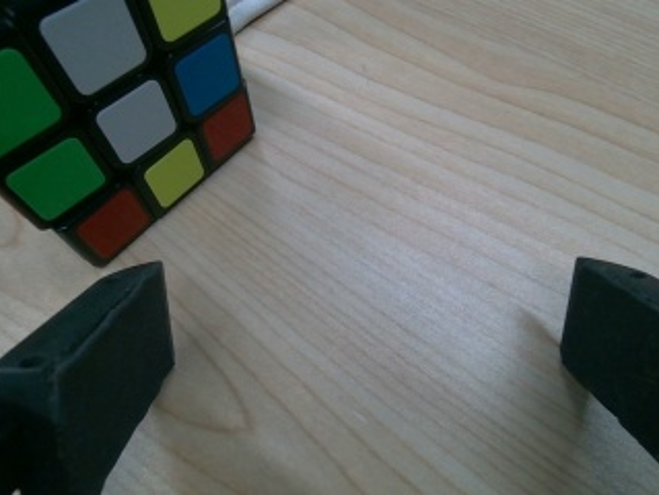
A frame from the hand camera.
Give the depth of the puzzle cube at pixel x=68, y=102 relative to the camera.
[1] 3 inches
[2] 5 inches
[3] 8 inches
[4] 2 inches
[1] 3 inches
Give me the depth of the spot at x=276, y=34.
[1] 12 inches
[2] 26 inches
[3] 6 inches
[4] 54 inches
[3] 6 inches
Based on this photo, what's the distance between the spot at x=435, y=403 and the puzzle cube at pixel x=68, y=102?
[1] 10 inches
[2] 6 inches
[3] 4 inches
[3] 4 inches
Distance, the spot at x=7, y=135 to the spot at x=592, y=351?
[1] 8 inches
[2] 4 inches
[2] 4 inches
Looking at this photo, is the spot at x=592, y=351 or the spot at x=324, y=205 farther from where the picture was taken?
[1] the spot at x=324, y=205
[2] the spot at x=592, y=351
[1] the spot at x=324, y=205
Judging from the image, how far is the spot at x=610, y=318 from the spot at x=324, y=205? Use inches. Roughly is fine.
3 inches
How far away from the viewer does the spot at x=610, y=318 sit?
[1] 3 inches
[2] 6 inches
[1] 3 inches
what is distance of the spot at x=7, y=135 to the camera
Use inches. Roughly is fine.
3 inches
